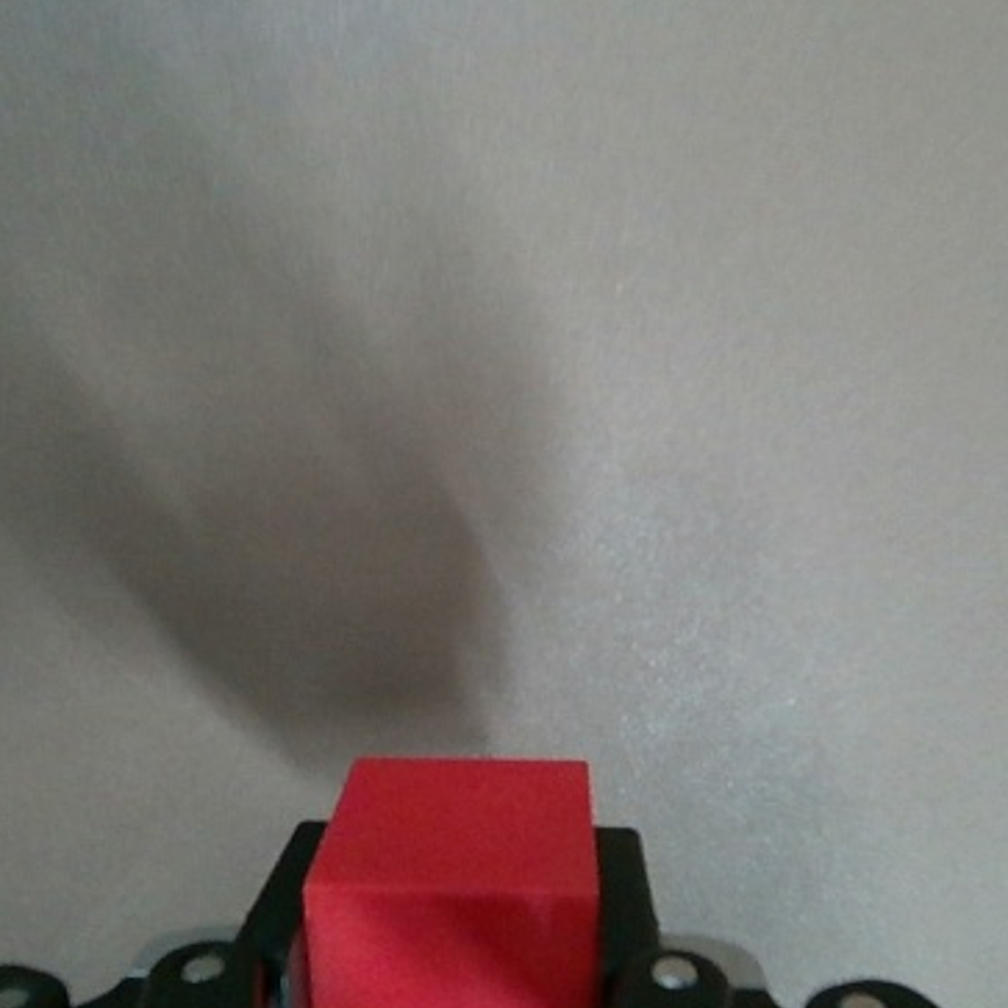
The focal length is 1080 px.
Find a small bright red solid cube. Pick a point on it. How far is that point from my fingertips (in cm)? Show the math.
Where the fingertips would meet: at (465, 935), depth ~ 16.4 cm
Small bright red solid cube: at (454, 878), depth ~ 13.1 cm
Ahead = object depth - fingertip depth = 13.1 - 16.4 = -3.3 cm
Right of the fingertips ~ 0.1 cm
Down from the fingertips ~ -1.9 cm
Straight-line distance = sqrt(ahead**2 + right**2 + down**2) = sqrt((-3.3)**2 + 0.1**2 + (-1.9)**2) = 3.8 cm
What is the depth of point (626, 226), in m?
0.190
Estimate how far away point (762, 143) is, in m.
0.190
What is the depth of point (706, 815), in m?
0.219
